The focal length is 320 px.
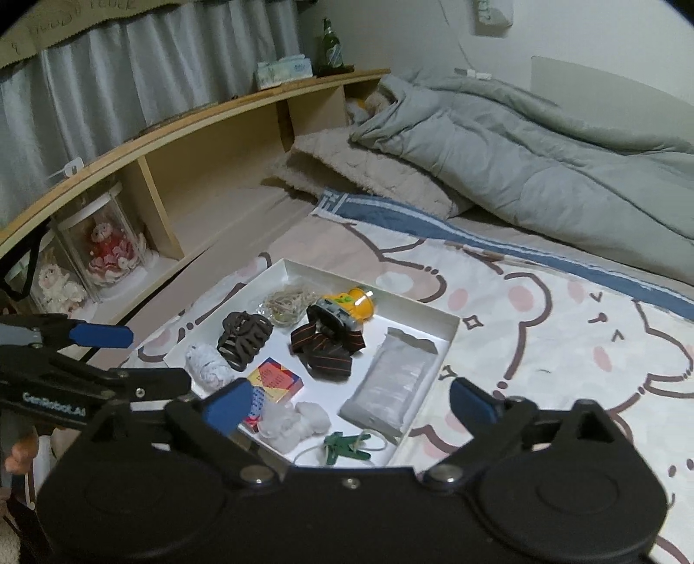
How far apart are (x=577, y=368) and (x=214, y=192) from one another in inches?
40.96

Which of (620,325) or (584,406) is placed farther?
(620,325)

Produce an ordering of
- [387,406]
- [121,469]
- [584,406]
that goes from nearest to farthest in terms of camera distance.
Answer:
[121,469], [584,406], [387,406]

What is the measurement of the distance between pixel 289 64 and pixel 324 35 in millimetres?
354

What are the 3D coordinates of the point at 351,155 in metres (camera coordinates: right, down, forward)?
(-0.005, -0.339, 0.699)

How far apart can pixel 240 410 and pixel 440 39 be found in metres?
1.33

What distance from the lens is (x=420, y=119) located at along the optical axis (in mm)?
639

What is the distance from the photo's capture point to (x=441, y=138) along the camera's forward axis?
63.9cm

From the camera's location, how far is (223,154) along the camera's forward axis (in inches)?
35.67

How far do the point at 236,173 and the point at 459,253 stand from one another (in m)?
0.79

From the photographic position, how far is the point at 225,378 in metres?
0.39

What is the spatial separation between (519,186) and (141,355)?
808 mm

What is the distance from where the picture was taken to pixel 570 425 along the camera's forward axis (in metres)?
0.07

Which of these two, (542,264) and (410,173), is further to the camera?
(410,173)

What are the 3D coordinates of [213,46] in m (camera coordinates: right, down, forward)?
(-0.465, -0.847, 0.749)

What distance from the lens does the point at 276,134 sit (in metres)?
1.06

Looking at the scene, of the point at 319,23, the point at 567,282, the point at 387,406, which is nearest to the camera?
the point at 387,406

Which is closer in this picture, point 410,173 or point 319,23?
point 410,173

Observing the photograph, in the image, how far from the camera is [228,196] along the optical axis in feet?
2.95

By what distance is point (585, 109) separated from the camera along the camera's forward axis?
0.75 m

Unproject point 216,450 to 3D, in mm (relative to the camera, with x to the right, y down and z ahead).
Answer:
(-30, 33, 61)

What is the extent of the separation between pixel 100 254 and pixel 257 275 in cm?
42.6

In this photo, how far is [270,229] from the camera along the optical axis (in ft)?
2.46
